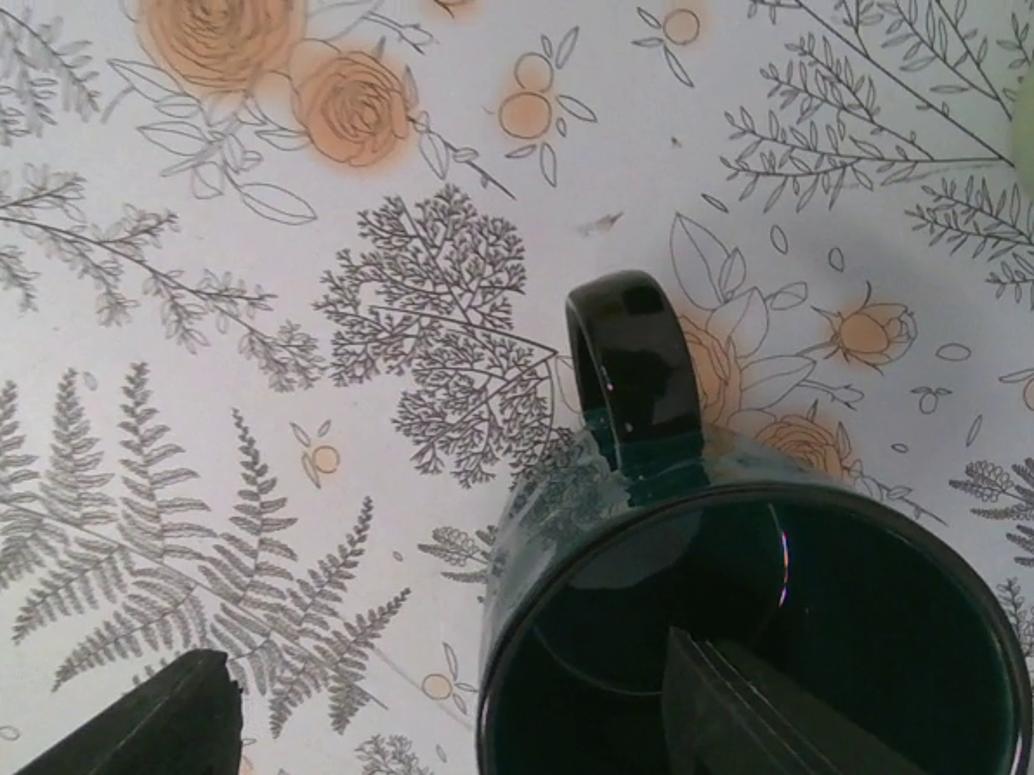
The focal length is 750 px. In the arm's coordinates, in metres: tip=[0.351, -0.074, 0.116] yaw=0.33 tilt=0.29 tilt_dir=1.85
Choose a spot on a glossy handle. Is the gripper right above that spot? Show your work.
Glossy handle: pixel (628, 345)
Going straight down, the gripper lands at: (465, 486)
Error right in the image ≈ 0.028 m
Error up in the image ≈ 0.041 m
Image right, in the arm's axes = (cos(yaw), sin(yaw)) = (cos(0.33), sin(0.33)) = (0.946, 0.324)
Image up, in the arm's axes = (-sin(yaw), cos(yaw)) = (-0.324, 0.946)
Move = error right × image right + error up × image up = 0.028 × (0.946, 0.324) + 0.041 × (-0.324, 0.946) = (0.013, 0.048) m
Goal = tip + move = (0.351, -0.074) + (0.013, 0.048) = (0.364, -0.026) m
Distance to move = √(0.013² + 0.048²) = 0.050 m
Lined up (within 0.02 m)? 0.050 ≥ 0.02, so no
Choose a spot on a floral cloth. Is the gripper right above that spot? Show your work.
Floral cloth: pixel (153, 250)
Going straight down, the gripper lands at: (465, 486)
Error right in the image ≈ -0.081 m
Error up in the image ≈ 0.064 m
Image right, in the arm's axes = (cos(yaw), sin(yaw)) = (cos(0.33), sin(0.33)) = (0.946, 0.324)
Image up, in the arm's axes = (-sin(yaw), cos(yaw)) = (-0.324, 0.946)
Move = error right × image right + error up × image up = -0.081 × (0.946, 0.324) + 0.064 × (-0.324, 0.946) = (-0.097, 0.034) m
Goal = tip + move = (0.351, -0.074) + (-0.097, 0.034) = (0.254, -0.040) m
Distance to move = √((-0.097)² + 0.034²) = 0.103 m
Lined up (within 0.02 m)? 0.103 ≥ 0.02, so no
